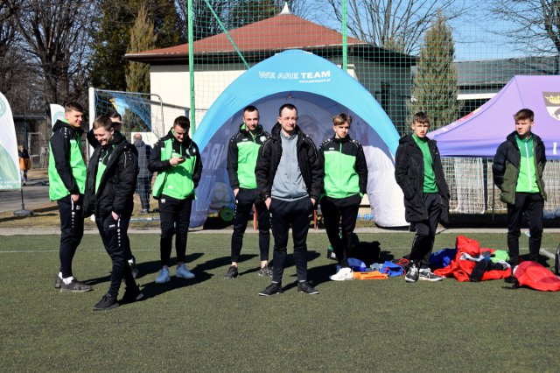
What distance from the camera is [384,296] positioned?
641cm

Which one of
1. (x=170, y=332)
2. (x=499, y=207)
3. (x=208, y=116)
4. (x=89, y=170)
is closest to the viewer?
(x=170, y=332)

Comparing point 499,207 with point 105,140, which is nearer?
point 105,140

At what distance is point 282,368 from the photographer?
4352mm

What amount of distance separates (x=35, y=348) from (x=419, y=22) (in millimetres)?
27713

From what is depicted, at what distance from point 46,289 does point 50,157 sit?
138 cm

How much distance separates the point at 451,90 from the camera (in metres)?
14.4

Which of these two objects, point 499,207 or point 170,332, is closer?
point 170,332

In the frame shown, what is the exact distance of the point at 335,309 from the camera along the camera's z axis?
5906 millimetres

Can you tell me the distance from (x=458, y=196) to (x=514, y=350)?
8961 mm

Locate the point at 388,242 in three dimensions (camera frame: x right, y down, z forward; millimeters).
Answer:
(1612, 829, 9875)

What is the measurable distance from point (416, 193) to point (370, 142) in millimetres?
4006

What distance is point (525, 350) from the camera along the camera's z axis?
15.2 ft

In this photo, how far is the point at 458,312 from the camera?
5.74 meters

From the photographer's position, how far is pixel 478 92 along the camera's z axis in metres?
17.0

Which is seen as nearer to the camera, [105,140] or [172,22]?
[105,140]

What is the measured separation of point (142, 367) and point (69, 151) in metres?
3.01

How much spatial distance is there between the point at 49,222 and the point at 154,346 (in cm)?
868

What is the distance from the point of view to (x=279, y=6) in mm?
18062

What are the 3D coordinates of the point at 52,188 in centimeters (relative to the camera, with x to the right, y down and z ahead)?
(-234, 2, 684)

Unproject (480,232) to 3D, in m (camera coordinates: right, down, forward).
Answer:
(3.25, 0.74, 10.70)

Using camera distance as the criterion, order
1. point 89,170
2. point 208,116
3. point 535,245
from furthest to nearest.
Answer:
1. point 208,116
2. point 535,245
3. point 89,170

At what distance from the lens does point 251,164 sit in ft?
25.1
